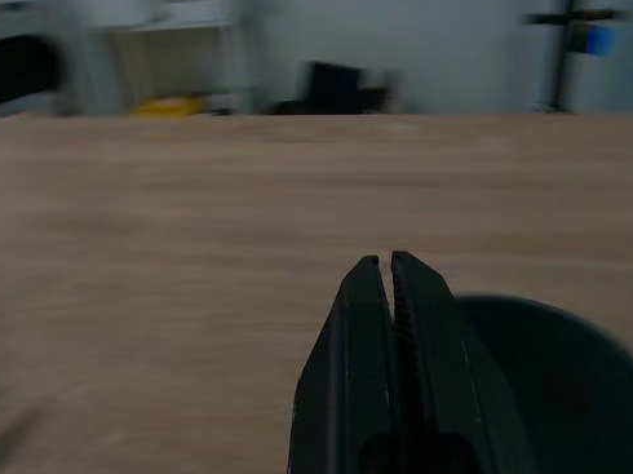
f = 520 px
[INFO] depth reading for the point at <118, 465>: 8.5 inches.
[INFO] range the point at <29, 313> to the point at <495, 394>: 12.3 inches.
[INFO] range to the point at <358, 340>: 3.0 inches.
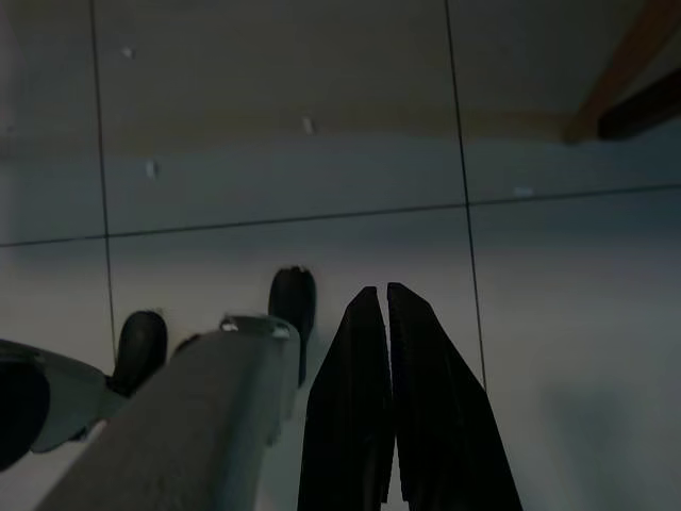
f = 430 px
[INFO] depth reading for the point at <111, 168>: 28.8 inches.
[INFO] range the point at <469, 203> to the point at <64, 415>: 24.0 inches.
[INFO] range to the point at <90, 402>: 19.3 inches.
